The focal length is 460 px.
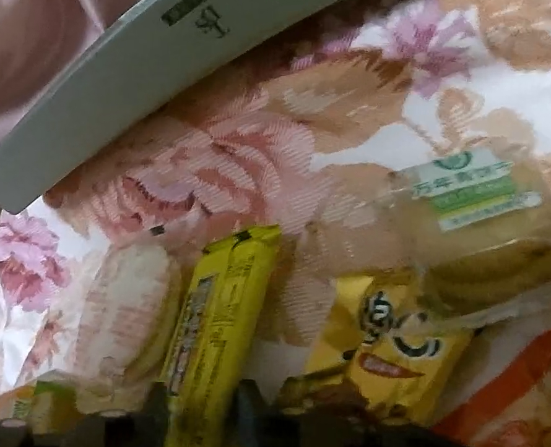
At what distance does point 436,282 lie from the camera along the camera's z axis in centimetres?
12.1

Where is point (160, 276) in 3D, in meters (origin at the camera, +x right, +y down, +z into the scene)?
(-0.053, 0.024, 0.207)

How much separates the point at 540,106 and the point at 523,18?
3.2 cm

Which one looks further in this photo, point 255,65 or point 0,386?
point 0,386

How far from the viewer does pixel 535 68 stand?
0.145 meters

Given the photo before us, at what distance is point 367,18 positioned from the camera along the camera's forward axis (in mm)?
158

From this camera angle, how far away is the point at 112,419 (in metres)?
0.087

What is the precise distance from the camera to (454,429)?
0.374ft

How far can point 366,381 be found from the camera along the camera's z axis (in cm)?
12.6

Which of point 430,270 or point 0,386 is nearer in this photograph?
point 430,270

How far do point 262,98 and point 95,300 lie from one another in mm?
135

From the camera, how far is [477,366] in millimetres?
120

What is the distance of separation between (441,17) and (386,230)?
8.2 centimetres

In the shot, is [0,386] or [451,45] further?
[0,386]

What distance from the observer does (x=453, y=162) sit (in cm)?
13.4

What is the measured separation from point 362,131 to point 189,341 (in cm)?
10.9

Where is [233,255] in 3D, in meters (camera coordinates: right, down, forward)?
(-0.015, 0.012, 0.164)

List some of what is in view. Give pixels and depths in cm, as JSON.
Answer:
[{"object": "long yellow snack bar", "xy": [216, 337], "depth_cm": 14.2}, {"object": "golden snack pack", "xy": [386, 349], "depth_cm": 12.7}, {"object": "round rice cracker pack", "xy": [132, 311], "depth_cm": 20.3}]
